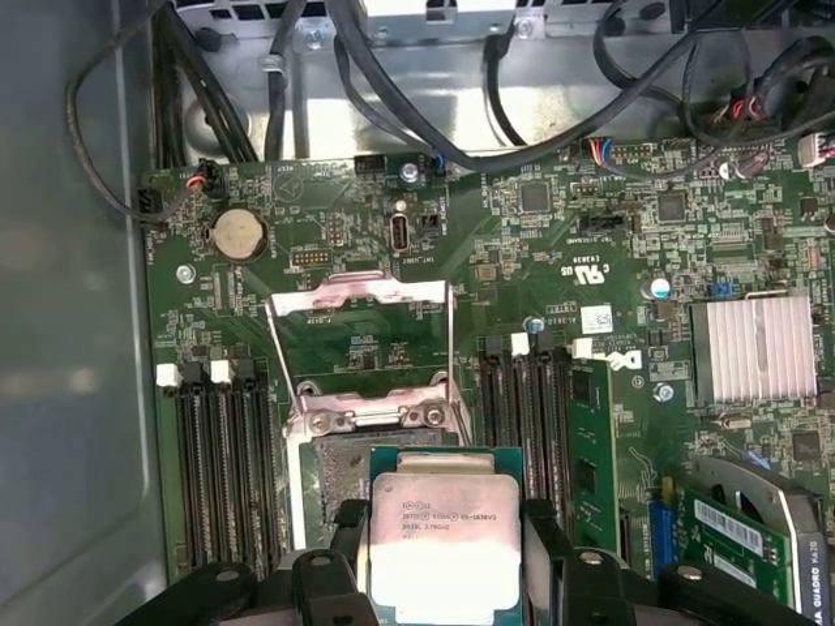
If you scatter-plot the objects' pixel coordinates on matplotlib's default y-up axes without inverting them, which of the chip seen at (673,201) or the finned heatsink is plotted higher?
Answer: the finned heatsink
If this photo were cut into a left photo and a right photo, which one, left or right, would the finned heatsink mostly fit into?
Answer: right
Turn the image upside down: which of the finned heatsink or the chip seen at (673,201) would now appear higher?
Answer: the finned heatsink
